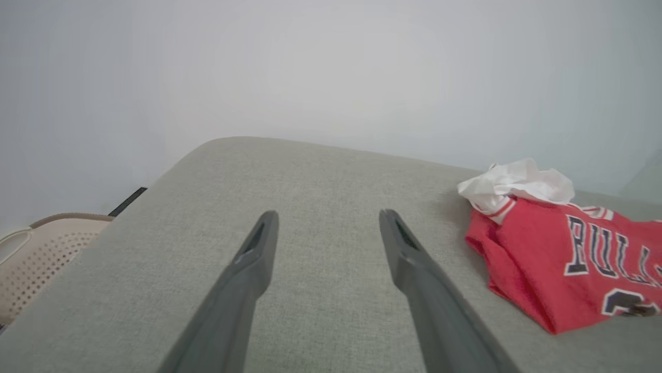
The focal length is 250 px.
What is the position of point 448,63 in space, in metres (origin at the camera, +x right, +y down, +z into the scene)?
(0.228, -0.223, 0.480)

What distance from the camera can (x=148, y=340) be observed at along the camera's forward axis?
7.37 inches

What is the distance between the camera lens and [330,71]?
1.679ft

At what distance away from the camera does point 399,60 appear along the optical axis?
0.486 metres

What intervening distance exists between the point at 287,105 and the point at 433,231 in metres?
0.411

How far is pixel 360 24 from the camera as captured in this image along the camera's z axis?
45.8 cm

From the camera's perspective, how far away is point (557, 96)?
493mm

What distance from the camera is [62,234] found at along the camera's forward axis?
22.20 inches

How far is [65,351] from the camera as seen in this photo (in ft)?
0.577

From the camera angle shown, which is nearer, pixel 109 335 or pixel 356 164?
pixel 109 335

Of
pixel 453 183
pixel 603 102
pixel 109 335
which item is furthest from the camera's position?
pixel 603 102

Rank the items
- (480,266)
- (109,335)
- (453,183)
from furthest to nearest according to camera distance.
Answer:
1. (453,183)
2. (480,266)
3. (109,335)

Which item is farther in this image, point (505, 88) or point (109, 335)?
point (505, 88)

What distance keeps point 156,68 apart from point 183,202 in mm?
402

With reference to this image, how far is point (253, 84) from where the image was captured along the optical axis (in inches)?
21.35

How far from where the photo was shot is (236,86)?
0.548 meters

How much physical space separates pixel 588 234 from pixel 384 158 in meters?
0.263

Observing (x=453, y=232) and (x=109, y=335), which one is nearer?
(x=109, y=335)

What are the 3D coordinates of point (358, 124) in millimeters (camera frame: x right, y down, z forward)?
(64, -123, 569)

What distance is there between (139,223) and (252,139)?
0.761 feet

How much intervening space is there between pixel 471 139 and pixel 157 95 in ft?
2.371

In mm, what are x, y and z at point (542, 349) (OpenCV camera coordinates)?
(175, 140, 196)

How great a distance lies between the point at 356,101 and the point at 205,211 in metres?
0.376
